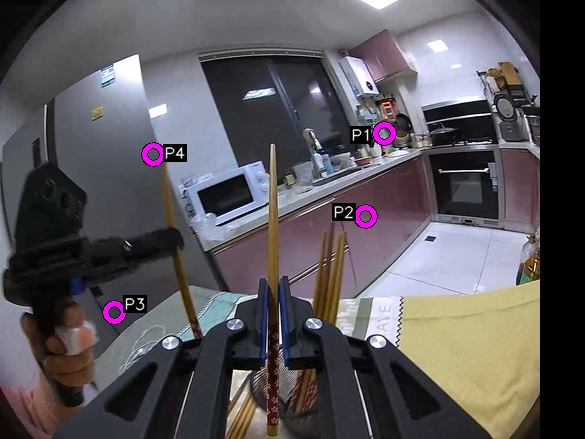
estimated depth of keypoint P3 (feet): 2.1
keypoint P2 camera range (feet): 4.1
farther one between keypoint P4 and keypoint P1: keypoint P1
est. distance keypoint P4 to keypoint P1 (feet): 8.2
